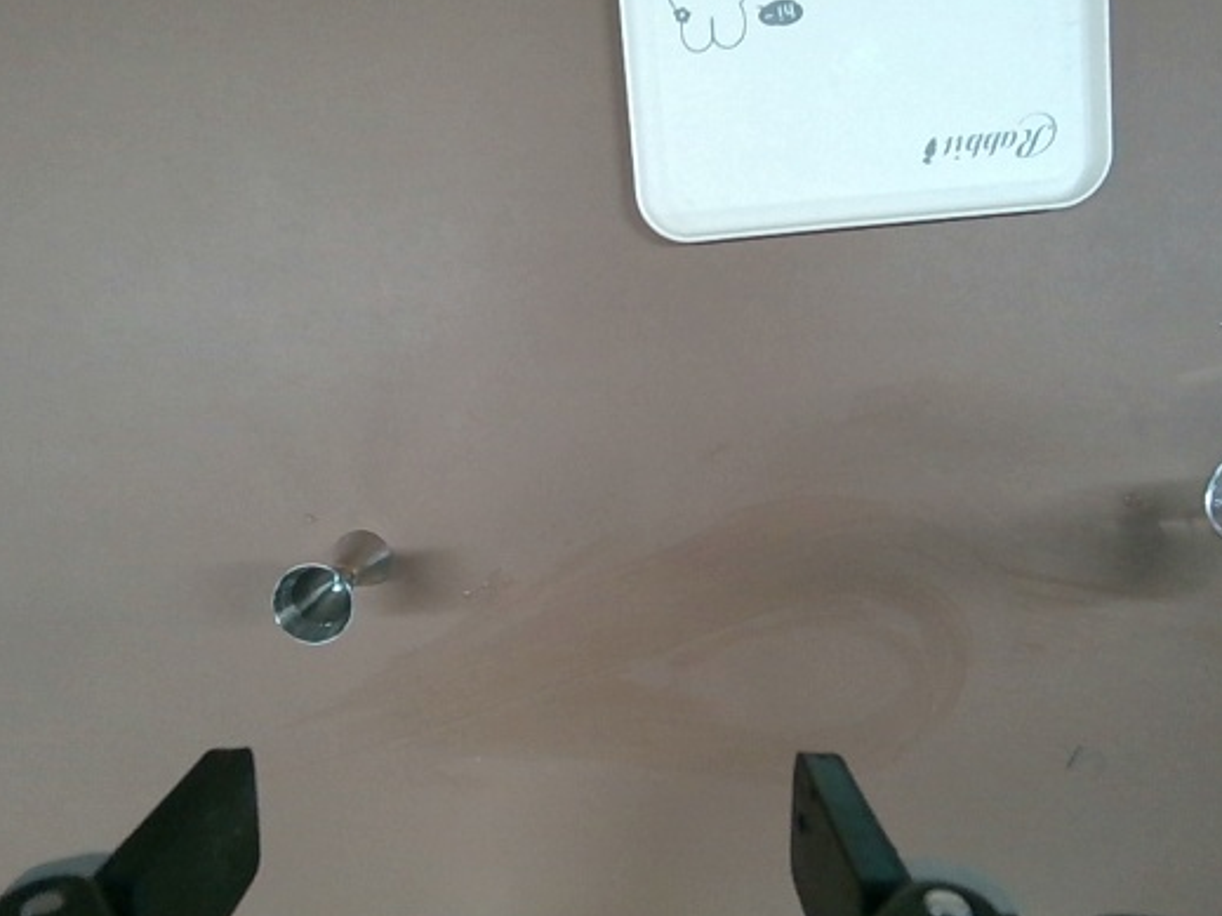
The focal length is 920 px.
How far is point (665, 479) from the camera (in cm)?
62.6
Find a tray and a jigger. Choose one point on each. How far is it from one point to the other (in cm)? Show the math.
Tray: pixel (848, 57), depth: about 58.7 cm
Jigger: pixel (309, 599), depth: about 53.1 cm
Difference across the image: about 47.6 cm
Depth difference = 58.7 - 53.1 = 5.6 cm
Total distance = sqrt(difference across the image^2 + depth difference^2) = sqrt(47.6^2 + 5.6^2) = 47.9 cm
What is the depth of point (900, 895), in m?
0.106
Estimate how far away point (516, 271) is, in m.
0.610
